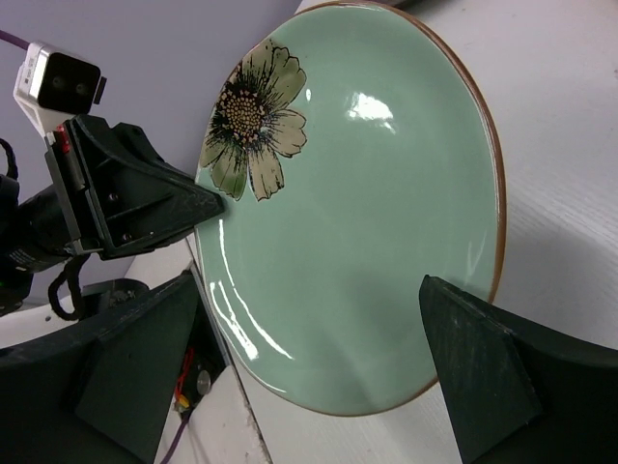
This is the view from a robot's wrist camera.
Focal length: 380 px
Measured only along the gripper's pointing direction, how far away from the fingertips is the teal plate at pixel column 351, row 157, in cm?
5.6
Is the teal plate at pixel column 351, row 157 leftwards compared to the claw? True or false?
False.
